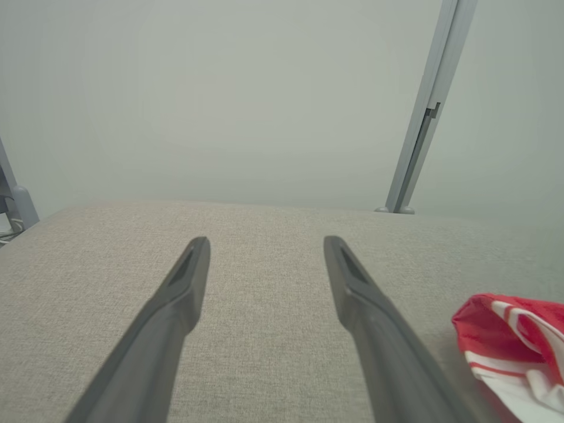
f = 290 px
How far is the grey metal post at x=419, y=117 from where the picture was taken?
67.8cm
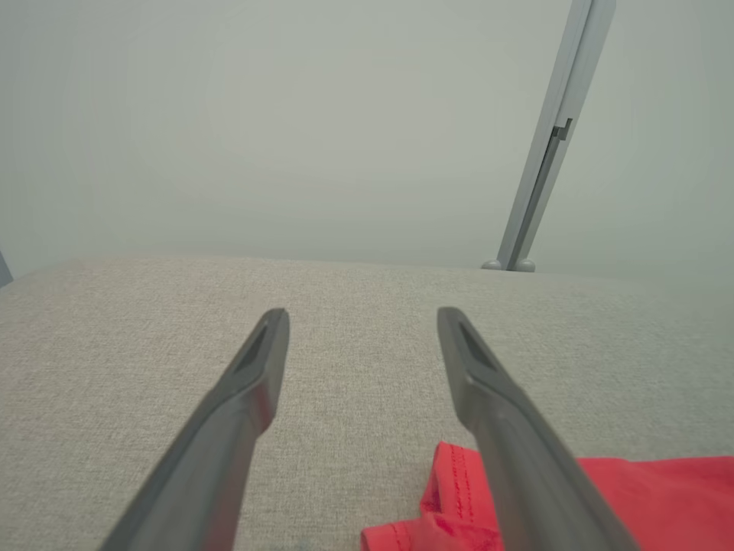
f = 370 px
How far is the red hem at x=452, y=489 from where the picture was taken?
16.2cm
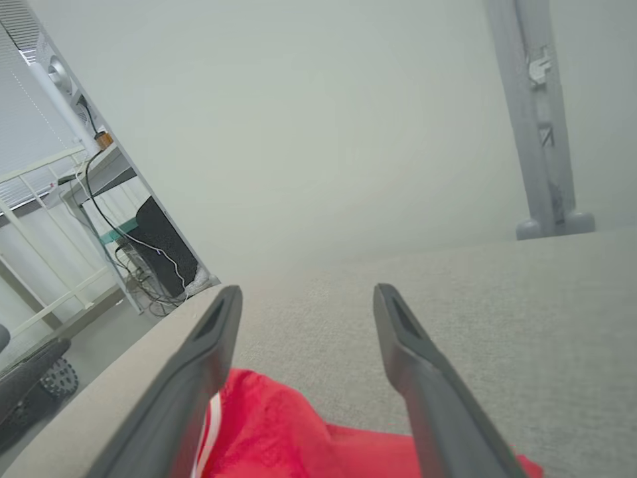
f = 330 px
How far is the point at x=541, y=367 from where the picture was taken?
20.4cm
